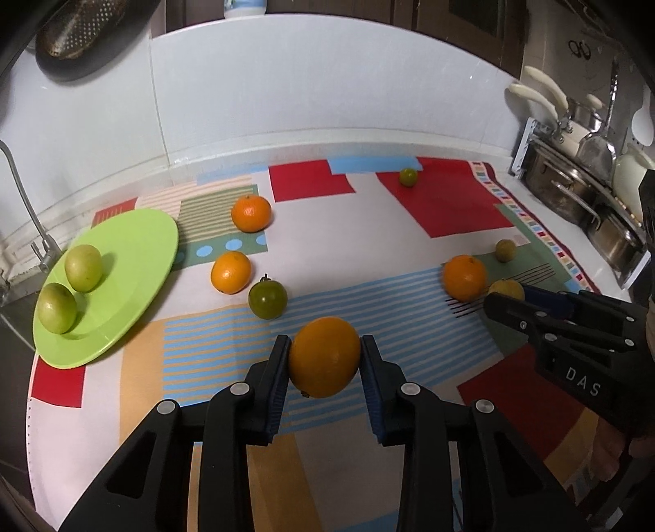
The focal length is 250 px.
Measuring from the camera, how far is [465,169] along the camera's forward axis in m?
0.38

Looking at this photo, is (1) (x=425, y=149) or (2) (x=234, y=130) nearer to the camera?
(2) (x=234, y=130)

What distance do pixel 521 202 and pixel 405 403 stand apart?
1.609 ft

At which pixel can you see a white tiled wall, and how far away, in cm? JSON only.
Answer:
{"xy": [328, 90], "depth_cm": 28.5}

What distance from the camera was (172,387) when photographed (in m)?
0.14

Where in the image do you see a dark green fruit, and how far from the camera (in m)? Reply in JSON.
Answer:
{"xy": [268, 300], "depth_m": 0.168}

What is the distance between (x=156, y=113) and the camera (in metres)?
0.23

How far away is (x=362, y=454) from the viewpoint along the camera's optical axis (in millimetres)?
119

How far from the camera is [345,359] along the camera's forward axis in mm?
100

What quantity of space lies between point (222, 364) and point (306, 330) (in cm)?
8.5

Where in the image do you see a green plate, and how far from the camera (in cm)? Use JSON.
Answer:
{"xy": [123, 278], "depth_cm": 19.4}

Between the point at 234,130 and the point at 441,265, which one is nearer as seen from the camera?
the point at 441,265

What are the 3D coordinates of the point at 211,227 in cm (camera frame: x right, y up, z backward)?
(-12.3, 5.5, -25.3)

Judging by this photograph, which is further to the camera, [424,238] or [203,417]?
[424,238]

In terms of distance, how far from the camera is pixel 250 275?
19.4 centimetres

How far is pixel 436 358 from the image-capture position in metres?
0.16

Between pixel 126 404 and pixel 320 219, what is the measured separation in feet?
0.83

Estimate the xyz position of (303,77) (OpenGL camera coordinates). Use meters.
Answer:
(-0.028, 0.274, -0.261)

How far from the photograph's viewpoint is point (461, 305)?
0.19 metres

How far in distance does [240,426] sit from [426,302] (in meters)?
0.17
